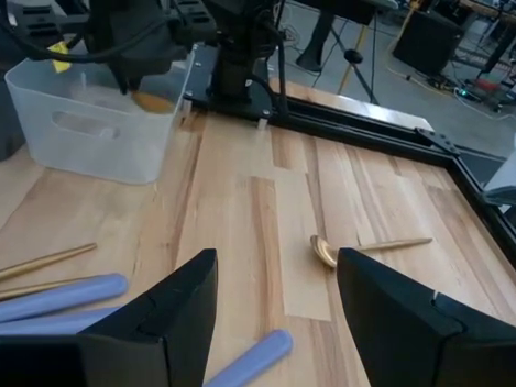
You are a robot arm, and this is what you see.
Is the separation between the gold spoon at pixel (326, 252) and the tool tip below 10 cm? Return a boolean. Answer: False
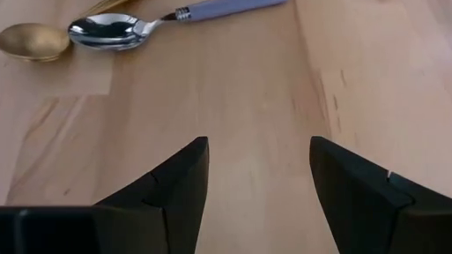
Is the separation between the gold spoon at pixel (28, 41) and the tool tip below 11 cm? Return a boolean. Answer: False
